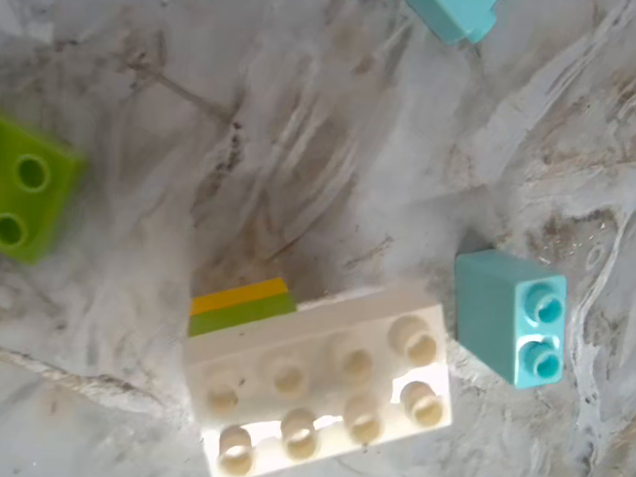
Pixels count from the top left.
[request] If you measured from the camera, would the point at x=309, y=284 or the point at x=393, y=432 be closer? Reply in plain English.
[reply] I'd say the point at x=393, y=432.
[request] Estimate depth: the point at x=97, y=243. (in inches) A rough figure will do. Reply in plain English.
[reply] About 6in from the camera.
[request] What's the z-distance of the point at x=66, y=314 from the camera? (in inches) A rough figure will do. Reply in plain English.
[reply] Around 6in.
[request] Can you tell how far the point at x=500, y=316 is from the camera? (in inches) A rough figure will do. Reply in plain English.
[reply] Around 6in.
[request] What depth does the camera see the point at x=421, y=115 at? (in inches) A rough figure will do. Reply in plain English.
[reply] Looks like 7in.
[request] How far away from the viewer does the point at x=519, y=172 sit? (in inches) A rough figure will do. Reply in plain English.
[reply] 7in or so.
